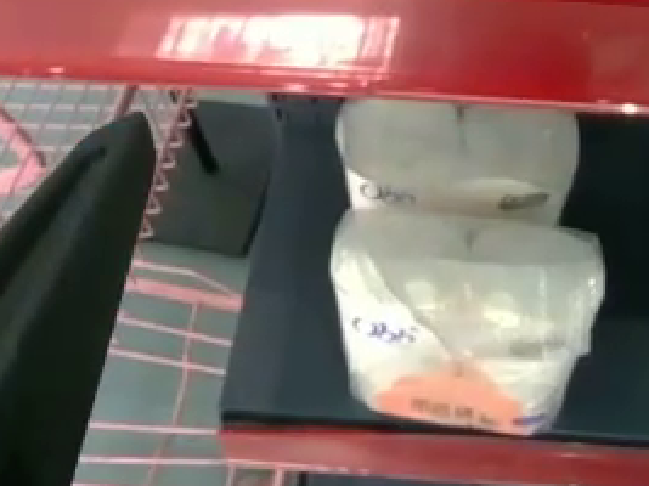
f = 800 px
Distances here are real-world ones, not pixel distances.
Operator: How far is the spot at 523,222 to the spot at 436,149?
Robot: Roughly 7.4 cm.
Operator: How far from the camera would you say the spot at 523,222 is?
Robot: Roughly 51.0 cm.
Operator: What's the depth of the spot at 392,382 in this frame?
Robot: Roughly 53.8 cm.
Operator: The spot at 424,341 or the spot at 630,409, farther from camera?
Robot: The spot at 630,409.
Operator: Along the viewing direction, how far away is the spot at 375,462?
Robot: Roughly 61.6 cm.
